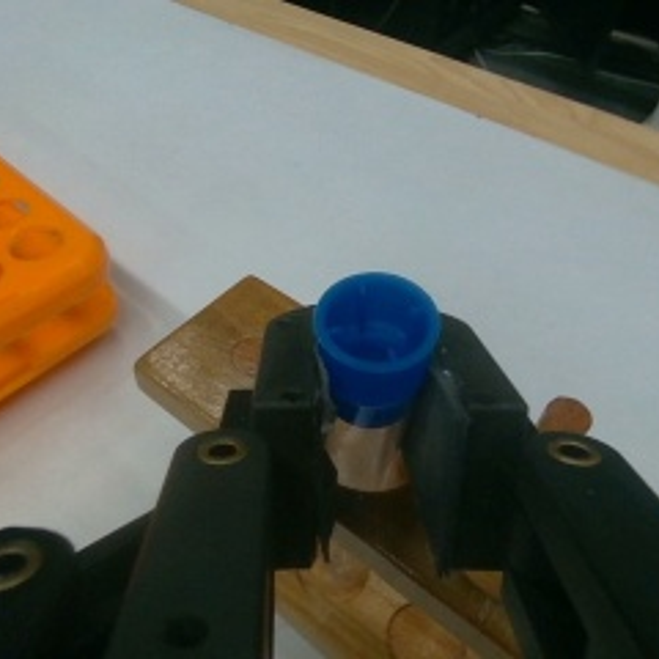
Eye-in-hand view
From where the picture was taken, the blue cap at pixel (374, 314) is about 86 millimeters away.
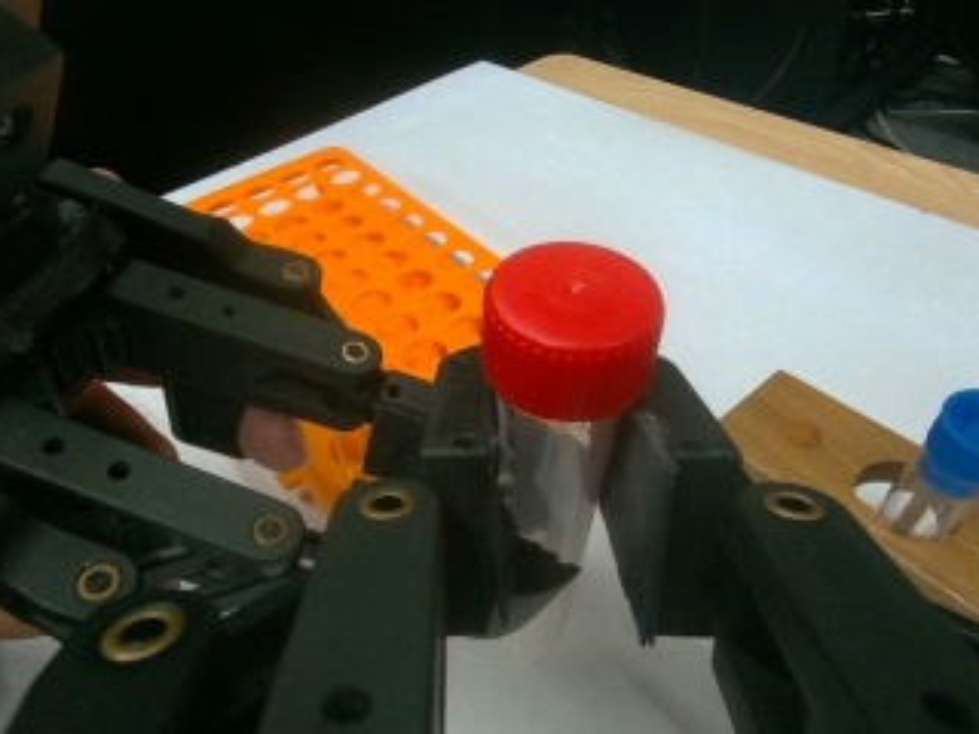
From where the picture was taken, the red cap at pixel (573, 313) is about 75 millimeters away.
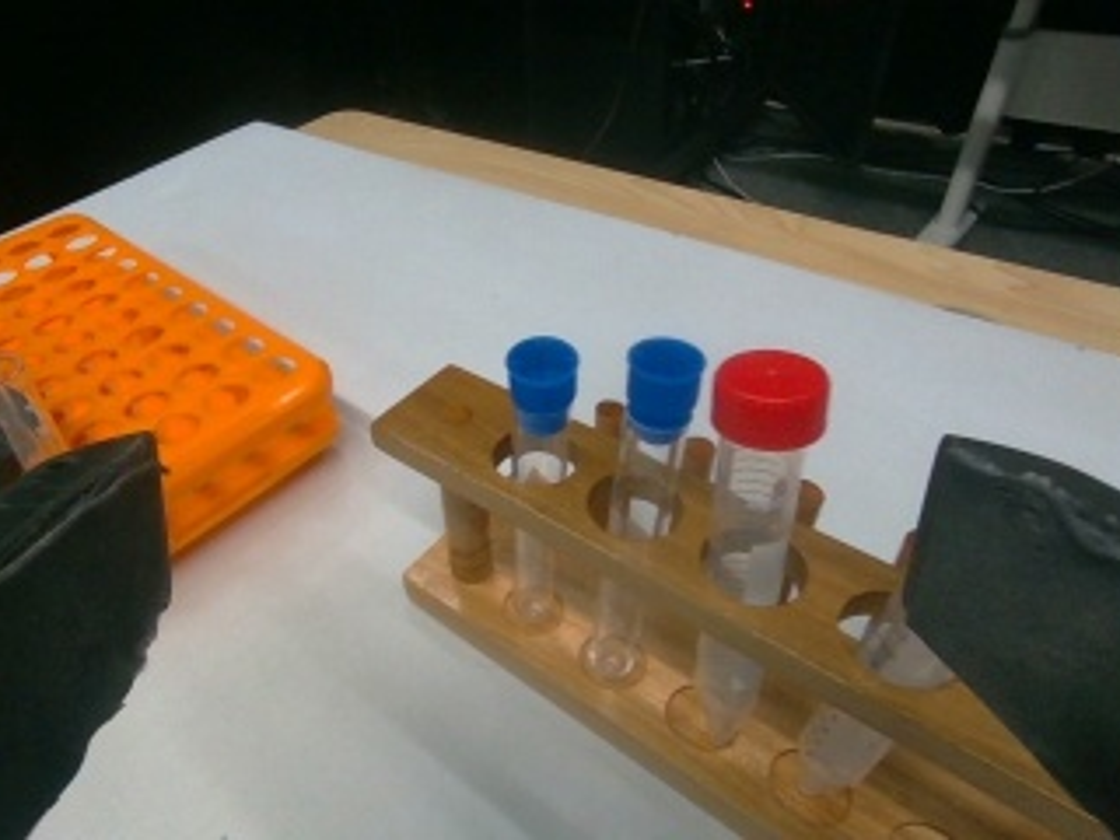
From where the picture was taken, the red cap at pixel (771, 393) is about 137 millimeters away.
